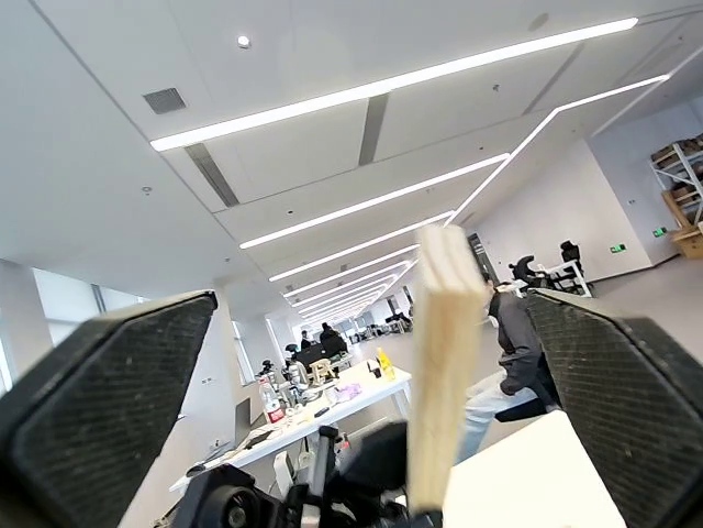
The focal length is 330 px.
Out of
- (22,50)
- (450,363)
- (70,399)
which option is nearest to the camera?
(70,399)

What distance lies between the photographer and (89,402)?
2.26 inches

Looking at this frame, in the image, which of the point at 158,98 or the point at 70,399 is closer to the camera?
the point at 70,399

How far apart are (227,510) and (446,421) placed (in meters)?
0.106

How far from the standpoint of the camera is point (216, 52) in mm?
1831

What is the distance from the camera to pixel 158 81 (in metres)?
1.851

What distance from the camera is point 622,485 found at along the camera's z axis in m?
0.065

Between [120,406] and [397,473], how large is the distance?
0.524 feet

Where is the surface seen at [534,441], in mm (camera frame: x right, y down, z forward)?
(337, 323, 673)

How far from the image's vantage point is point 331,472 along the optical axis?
18.8cm

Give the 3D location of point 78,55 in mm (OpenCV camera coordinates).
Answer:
(-1372, -1069, 1571)

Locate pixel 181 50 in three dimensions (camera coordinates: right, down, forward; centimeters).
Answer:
(-96.3, -120.0, 174.5)

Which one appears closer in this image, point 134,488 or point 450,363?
point 134,488

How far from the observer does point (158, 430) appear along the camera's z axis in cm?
7.2

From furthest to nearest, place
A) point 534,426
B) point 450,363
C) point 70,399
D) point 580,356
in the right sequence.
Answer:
point 534,426
point 450,363
point 580,356
point 70,399

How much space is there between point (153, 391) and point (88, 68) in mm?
2321

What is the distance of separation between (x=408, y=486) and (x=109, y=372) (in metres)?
0.165

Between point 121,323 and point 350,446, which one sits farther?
point 350,446

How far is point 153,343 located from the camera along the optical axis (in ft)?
0.234

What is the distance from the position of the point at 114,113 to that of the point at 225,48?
748mm

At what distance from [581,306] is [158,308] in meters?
0.093

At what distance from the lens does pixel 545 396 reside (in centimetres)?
159.4

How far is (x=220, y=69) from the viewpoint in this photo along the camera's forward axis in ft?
6.349
